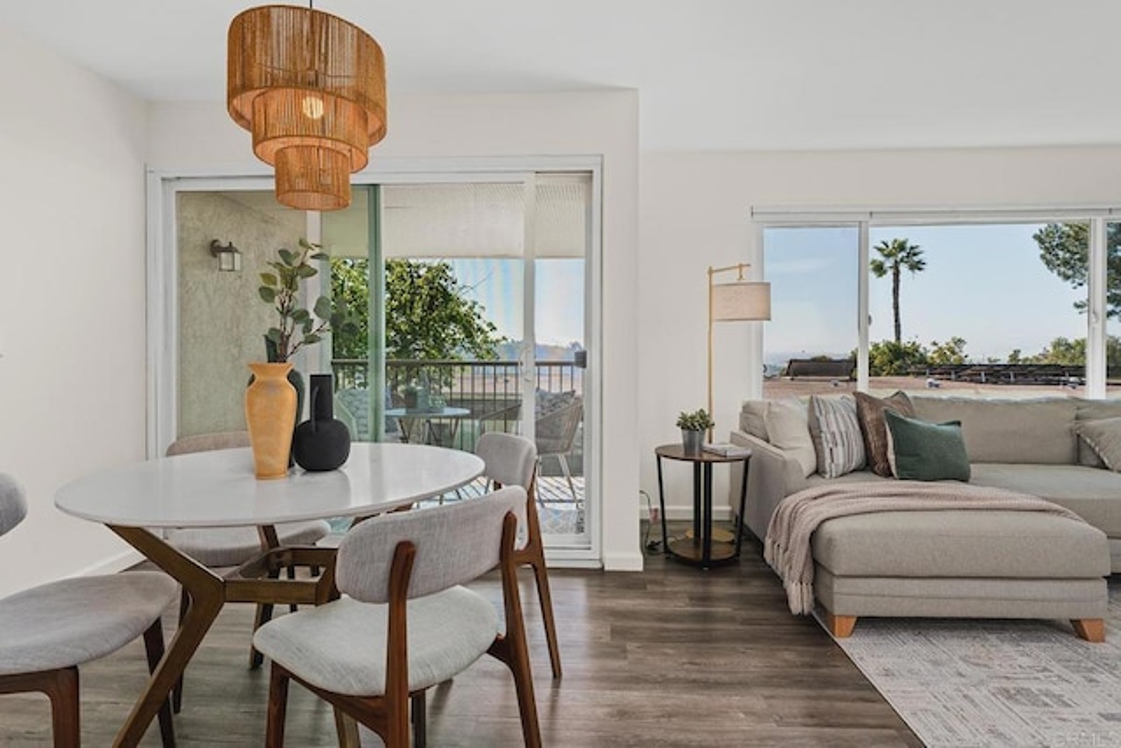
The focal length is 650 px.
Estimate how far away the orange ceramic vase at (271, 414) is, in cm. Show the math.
Endpoints: (270, 363), (270, 480)
Actual span ≈ 33.3 cm
Span in the image = 480 - 363 = 117 px
Depth = focal length × actual span / span in the image = 650 × 33.3 / 117 = 185.0 cm
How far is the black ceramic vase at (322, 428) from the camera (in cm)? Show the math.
Endpoints: (322, 373), (321, 472)
Actual span ≈ 29.2 cm
Span in the image = √((322 - 321)² + (472 - 373)²) = 99 px
Depth = focal length × actual span / span in the image = 650 × 29.2 / 99 = 191.7 cm
